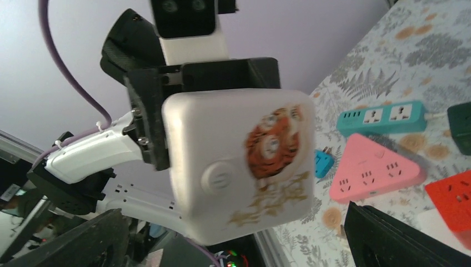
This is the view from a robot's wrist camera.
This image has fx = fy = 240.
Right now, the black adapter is 404 mm from the gripper tips.
